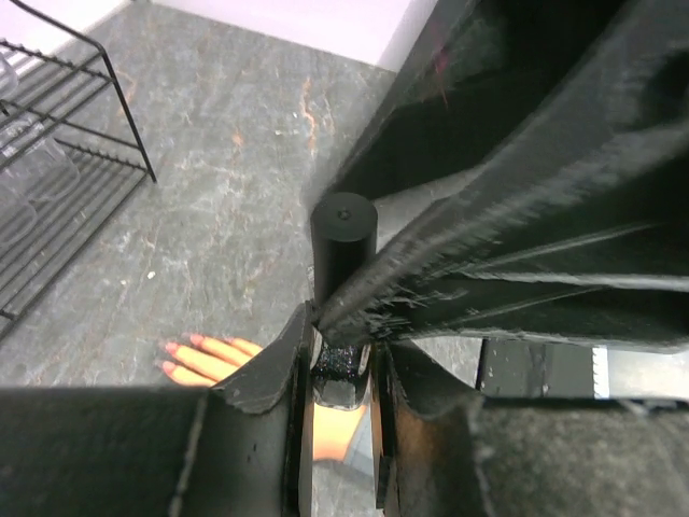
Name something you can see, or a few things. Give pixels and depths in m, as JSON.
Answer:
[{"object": "small dark bottle", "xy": [343, 385], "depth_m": 0.112}]

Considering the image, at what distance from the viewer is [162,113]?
1.926 ft

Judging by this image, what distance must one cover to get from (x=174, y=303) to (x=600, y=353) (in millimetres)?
449

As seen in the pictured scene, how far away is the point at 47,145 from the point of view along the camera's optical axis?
520 mm

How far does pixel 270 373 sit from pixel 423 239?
0.041 m

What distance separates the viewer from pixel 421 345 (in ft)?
1.419

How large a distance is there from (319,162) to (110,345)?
0.330 metres

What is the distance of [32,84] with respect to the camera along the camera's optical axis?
1.945 feet

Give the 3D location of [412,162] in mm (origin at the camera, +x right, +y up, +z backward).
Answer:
(17, 27, -117)

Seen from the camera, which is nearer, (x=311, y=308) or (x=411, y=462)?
(x=411, y=462)

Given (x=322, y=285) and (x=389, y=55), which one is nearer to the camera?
(x=322, y=285)

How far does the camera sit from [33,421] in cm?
3.3

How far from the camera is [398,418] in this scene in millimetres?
79

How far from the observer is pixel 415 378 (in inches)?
3.30

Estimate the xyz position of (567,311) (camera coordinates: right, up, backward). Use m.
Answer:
(0.047, -0.011, -0.091)

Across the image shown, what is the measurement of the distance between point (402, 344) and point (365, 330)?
12 mm

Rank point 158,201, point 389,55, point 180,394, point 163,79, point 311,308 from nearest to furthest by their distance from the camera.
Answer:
point 180,394, point 311,308, point 158,201, point 163,79, point 389,55

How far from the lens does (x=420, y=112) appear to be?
0.105m
